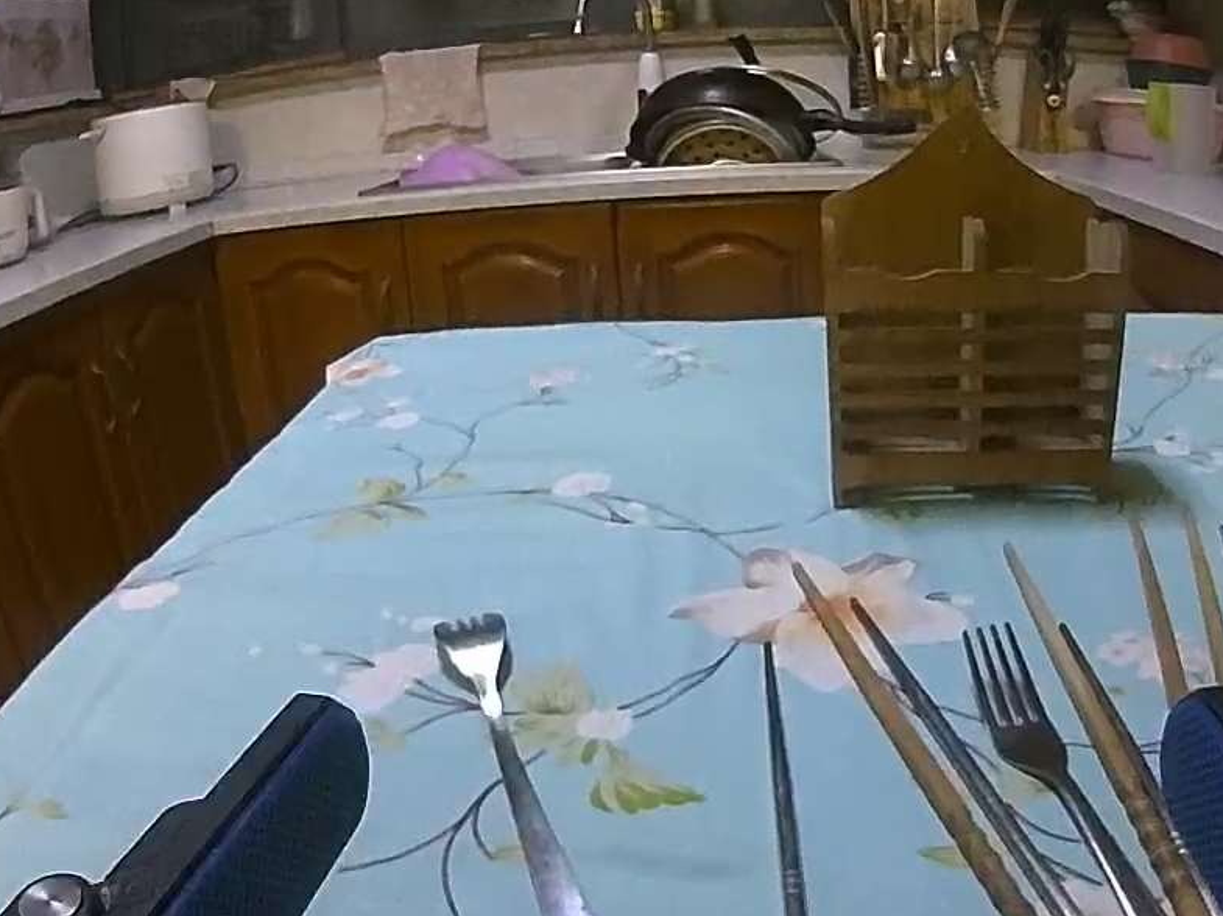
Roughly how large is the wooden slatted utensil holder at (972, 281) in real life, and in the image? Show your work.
Actual span ≈ 19.1 cm
Edge pixels: (967, 116), (984, 486)
Span in the image = √((984 - 967)² + (486 - 116)²) = 370 px
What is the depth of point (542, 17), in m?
2.007
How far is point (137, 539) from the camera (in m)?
1.196
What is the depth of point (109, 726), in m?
0.289
